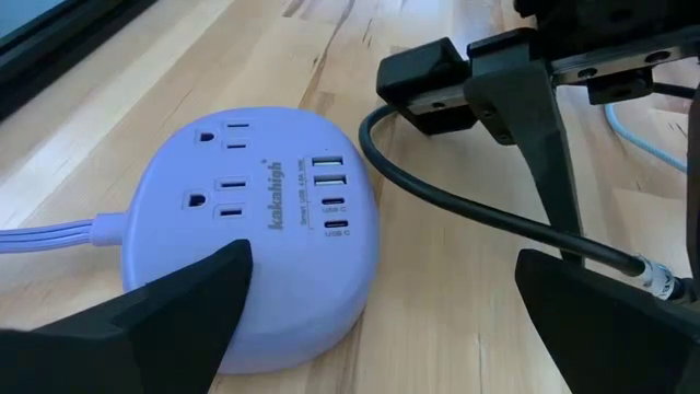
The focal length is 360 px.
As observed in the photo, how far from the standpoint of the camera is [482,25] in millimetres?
285

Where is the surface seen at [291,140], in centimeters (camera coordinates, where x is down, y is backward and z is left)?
(-2.5, -14.6, 2.5)

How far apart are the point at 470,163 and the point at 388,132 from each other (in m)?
0.05

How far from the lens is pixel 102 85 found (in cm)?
20.2

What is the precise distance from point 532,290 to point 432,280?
0.169 ft

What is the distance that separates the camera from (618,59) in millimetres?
128

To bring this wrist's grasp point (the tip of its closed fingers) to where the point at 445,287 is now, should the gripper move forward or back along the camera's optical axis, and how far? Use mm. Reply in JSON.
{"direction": "forward", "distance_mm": 35}

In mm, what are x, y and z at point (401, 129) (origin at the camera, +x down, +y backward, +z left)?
(-40, -201, -28)

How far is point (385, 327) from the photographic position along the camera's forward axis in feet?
0.43

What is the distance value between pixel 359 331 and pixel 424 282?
0.111ft

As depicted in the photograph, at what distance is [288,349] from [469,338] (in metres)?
0.07

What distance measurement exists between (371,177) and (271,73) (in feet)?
0.34

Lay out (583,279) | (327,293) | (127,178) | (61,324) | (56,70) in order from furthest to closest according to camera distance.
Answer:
(56,70), (127,178), (327,293), (583,279), (61,324)

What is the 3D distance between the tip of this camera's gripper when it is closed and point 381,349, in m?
0.04

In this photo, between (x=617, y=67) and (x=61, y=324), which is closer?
(x=61, y=324)

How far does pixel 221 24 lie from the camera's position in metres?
0.25

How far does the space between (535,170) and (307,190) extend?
3.28 inches

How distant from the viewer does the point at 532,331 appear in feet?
0.45

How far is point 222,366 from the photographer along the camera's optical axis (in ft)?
0.34

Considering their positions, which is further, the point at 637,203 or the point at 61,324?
the point at 637,203

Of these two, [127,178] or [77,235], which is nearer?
[77,235]

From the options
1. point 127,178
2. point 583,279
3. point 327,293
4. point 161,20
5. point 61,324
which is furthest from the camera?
point 161,20

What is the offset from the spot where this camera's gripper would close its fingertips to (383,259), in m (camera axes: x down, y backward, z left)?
(0.006, -0.040, -0.003)

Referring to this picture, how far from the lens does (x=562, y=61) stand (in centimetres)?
13.7

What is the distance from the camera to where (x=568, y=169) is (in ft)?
0.40

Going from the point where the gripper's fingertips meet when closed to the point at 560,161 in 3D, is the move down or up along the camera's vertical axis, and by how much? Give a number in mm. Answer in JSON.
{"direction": "up", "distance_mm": 33}

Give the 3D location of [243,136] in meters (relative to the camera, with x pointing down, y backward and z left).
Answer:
(-0.027, -0.145, 0.045)
